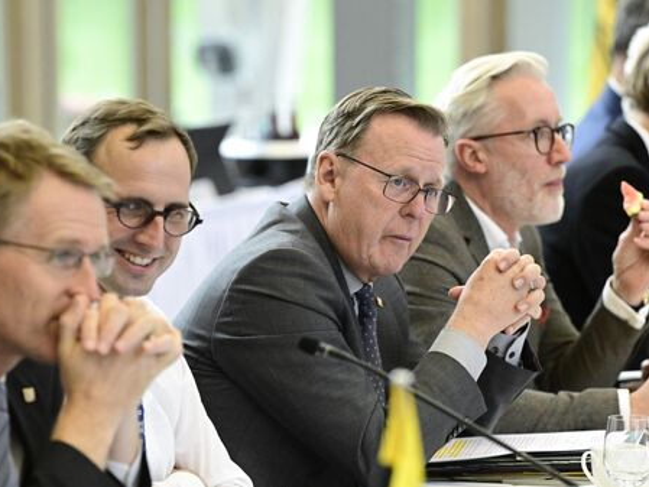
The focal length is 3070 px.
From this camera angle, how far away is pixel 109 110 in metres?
4.74

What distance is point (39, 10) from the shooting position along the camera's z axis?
57.5 ft

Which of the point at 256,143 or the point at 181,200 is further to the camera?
the point at 256,143

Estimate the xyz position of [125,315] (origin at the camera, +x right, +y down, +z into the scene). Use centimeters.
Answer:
(-24, 9, 368)

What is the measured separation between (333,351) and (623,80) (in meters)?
4.90

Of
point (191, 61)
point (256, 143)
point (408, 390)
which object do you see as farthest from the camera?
point (191, 61)

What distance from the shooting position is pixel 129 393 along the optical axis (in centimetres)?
368

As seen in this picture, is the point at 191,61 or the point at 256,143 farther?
the point at 191,61

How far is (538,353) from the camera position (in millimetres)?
6969

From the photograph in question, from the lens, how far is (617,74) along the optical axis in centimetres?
903

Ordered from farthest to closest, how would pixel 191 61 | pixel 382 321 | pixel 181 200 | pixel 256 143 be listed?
pixel 191 61, pixel 256 143, pixel 382 321, pixel 181 200

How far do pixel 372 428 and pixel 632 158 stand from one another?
9.92 ft

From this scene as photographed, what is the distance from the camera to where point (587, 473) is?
485 centimetres

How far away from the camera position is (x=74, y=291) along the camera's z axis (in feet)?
12.1

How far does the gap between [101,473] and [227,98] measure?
1382 cm

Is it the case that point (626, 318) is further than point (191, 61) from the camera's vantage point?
No

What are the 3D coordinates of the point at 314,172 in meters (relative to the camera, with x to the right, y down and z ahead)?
(-0.02, -0.12, 5.40)

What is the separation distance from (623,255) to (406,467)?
332 cm

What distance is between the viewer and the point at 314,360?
4837 millimetres

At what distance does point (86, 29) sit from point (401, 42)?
123 inches

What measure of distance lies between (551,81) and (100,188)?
1056 cm

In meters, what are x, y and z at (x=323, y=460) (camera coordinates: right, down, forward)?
(0.00, 0.36, 5.04)

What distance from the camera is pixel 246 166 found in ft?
43.7
